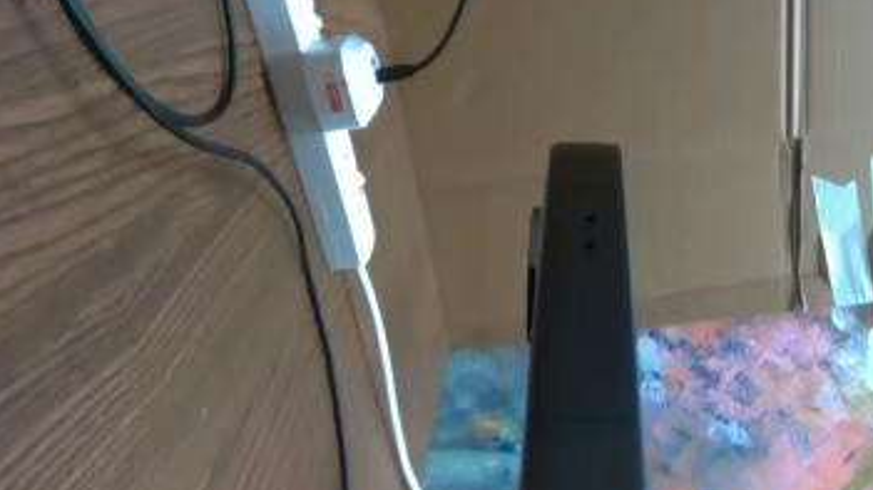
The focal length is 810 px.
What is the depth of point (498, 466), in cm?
113.6
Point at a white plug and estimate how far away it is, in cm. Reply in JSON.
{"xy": [319, 65], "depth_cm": 47.5}
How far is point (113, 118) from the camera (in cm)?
30.9
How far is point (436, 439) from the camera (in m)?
1.110
